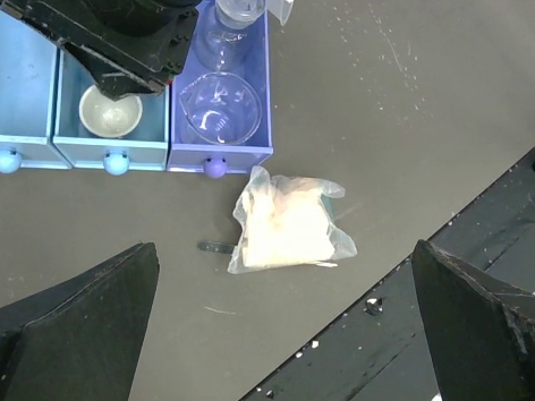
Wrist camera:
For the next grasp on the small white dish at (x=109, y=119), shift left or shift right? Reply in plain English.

That's left.

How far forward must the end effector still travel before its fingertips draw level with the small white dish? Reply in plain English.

18.2 cm.

